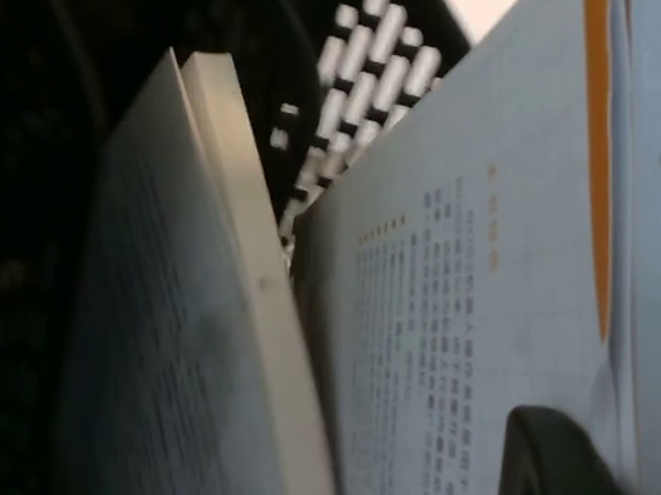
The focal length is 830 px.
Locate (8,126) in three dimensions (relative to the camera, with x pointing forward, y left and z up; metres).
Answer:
(0.266, 0.104, 0.039)

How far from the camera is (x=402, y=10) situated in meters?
0.356

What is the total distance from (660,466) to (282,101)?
0.216m

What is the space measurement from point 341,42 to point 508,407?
282 millimetres

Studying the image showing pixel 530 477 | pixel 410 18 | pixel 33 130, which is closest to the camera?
pixel 530 477

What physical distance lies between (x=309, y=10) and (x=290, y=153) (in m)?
0.105

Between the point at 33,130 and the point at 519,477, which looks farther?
the point at 33,130

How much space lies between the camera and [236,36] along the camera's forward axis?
303mm

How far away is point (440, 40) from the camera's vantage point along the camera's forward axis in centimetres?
34.5

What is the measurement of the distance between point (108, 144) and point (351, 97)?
0.582 ft

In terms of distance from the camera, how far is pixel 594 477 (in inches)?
3.57

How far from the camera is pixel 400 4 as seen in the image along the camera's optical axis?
35.3cm

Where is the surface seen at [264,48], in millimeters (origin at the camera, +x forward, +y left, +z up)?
(294, 23, 70)

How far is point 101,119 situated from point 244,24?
0.295 ft

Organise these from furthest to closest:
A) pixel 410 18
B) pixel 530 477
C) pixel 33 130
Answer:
1. pixel 410 18
2. pixel 33 130
3. pixel 530 477

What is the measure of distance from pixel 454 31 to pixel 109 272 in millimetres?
183

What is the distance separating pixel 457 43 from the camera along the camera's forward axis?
343mm

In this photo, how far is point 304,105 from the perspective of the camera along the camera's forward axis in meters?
0.285

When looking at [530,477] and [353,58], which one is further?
[353,58]

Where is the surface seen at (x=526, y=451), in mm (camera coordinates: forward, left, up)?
(102, -24, -25)

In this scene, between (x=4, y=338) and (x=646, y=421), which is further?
(x=4, y=338)

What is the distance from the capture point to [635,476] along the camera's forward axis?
98mm

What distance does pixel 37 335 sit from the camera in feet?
0.944
